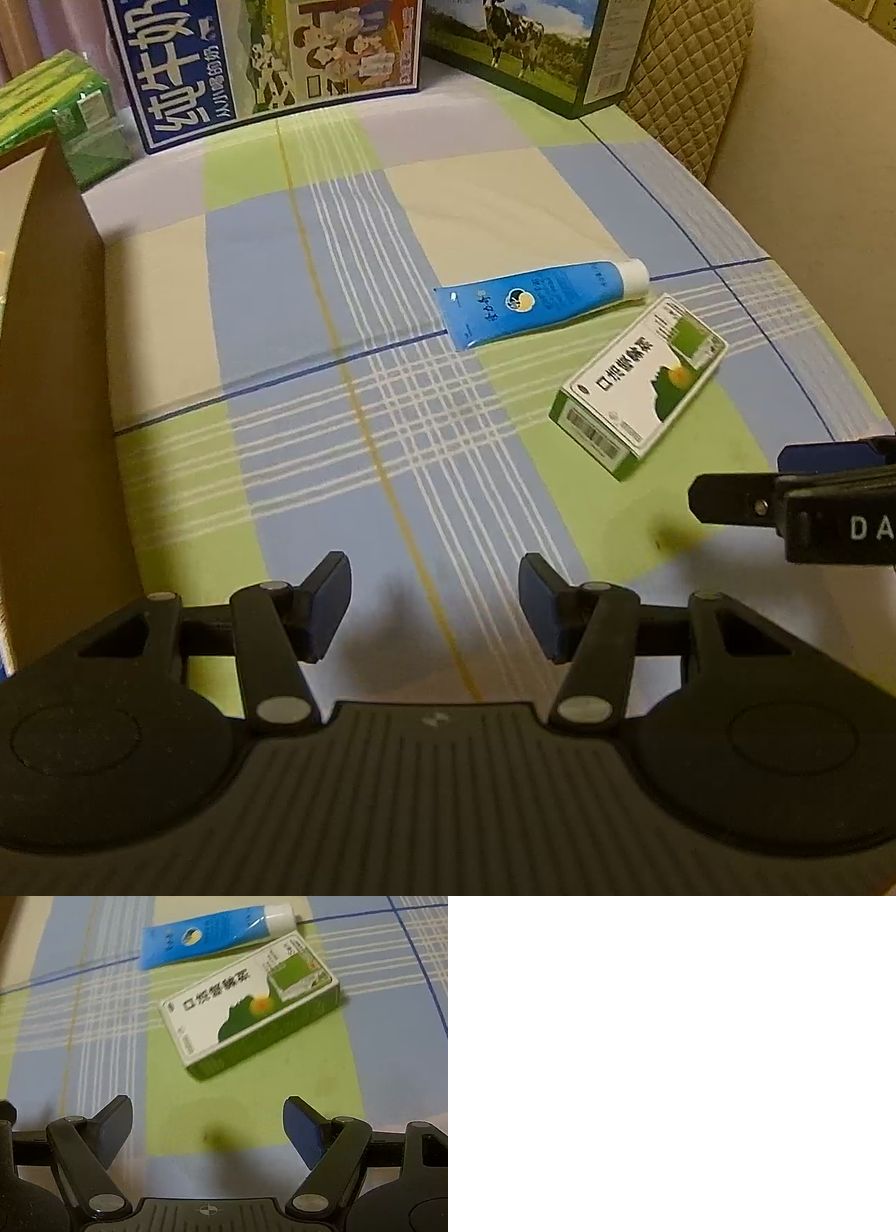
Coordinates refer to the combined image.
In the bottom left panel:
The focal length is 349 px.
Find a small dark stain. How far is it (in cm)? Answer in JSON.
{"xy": [216, 1137], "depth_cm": 22.4}
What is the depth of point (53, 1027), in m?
0.31
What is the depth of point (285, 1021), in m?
0.23
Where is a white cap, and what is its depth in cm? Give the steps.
Position in the image: (280, 920)
Edge pixels: (265, 923), (294, 914)
Size in the image = √((294 - 265)² + (923 - 914)²) = 30 px
True size ≈ 2.4 cm
Depth = focal length · true size / size in the image = 349 · 2.4 / 30 = 27.9 cm
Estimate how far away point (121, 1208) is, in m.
0.06
